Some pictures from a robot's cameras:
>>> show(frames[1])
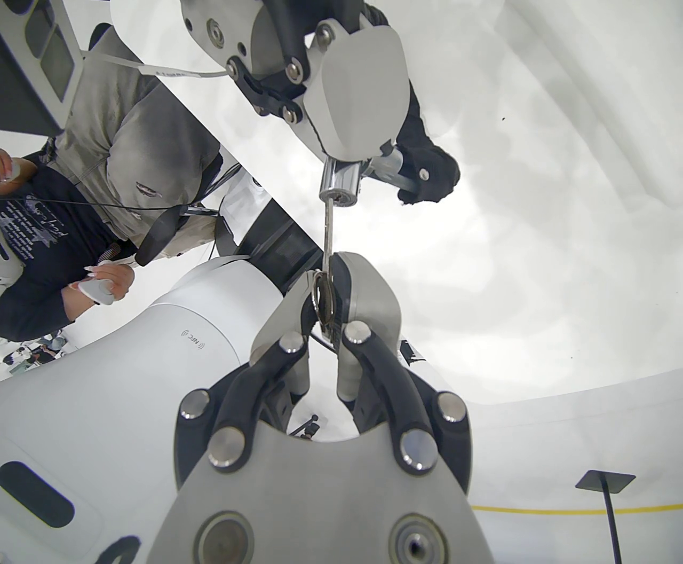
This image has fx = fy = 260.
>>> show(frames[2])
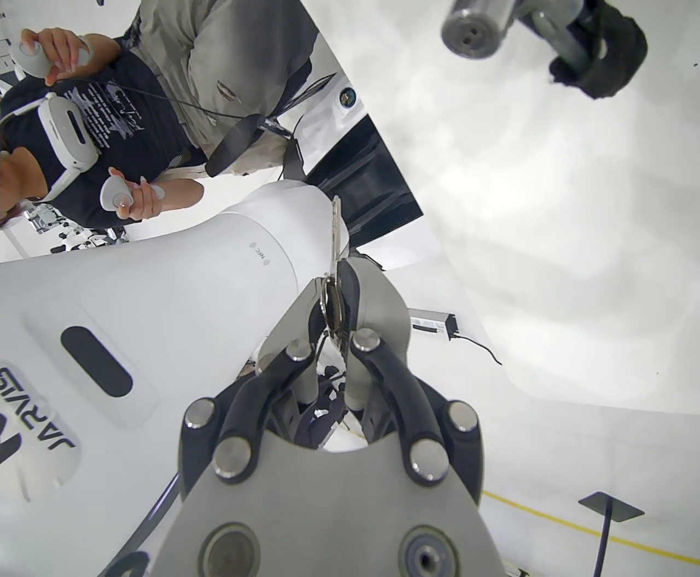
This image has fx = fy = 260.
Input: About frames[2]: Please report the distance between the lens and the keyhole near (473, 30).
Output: 6.6 cm.
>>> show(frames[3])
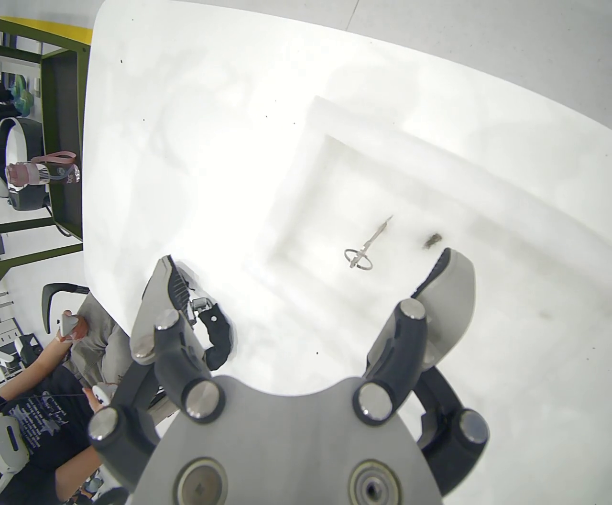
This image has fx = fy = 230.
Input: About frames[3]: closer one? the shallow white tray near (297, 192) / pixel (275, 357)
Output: The shallow white tray near (297, 192).
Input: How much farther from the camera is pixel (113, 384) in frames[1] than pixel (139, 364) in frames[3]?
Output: 20.5 cm.
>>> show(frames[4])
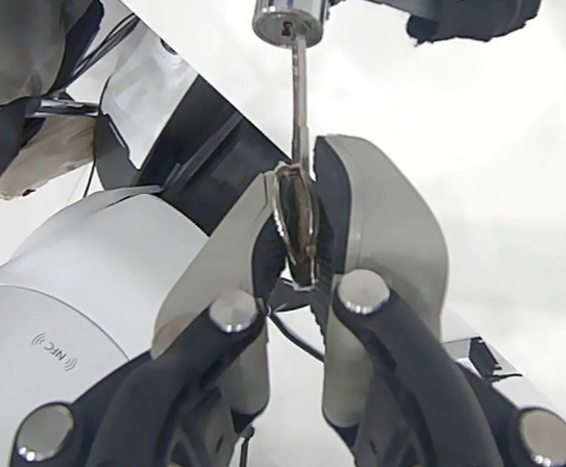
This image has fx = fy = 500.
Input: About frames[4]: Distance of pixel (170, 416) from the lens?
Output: 7.4 cm.
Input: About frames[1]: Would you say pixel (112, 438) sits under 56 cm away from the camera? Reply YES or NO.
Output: YES.
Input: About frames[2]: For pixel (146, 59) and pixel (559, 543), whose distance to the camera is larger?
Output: Pixel (559, 543).
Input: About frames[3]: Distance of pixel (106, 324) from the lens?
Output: 69.1 cm.
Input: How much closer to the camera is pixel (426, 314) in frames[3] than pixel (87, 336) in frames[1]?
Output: 366.8 cm.
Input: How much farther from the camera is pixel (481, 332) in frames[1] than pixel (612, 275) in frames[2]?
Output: 12.6 cm.
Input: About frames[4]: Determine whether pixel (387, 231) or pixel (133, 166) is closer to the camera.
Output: Pixel (387, 231).
